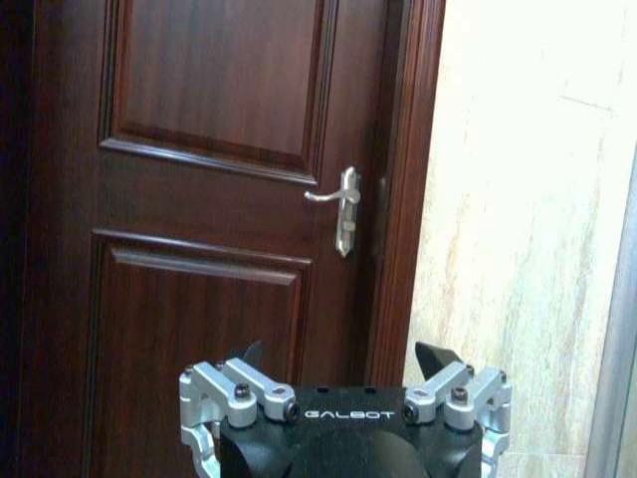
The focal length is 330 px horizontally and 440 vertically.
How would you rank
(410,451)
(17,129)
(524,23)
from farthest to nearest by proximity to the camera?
(524,23) > (17,129) > (410,451)

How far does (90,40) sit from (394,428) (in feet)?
2.524

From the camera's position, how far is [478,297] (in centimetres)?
68.0

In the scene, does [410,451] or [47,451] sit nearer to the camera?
[410,451]

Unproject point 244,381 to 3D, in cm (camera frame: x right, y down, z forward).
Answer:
(-3.4, 4.6, 13.9)

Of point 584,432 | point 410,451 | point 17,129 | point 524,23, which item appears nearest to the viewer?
point 410,451

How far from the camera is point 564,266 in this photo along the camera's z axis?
708 mm

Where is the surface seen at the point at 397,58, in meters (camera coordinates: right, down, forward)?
(0.149, -0.277, 0.657)

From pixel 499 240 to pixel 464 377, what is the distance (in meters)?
0.618

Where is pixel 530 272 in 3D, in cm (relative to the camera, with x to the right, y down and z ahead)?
(44.6, 5.2, 69.6)

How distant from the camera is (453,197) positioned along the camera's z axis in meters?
0.659

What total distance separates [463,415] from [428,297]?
56.7 cm

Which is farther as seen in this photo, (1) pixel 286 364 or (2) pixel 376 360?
(1) pixel 286 364

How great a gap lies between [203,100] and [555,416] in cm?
92.9

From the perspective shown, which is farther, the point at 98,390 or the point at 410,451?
the point at 98,390

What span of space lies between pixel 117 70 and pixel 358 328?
624 mm

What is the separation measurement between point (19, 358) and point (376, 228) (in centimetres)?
73.5

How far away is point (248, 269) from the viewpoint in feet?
2.298

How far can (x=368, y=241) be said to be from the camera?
0.706 metres

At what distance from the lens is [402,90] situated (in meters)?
0.625

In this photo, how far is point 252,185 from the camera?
2.265 feet

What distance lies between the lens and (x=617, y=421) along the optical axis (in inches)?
27.99

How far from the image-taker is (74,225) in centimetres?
63.9
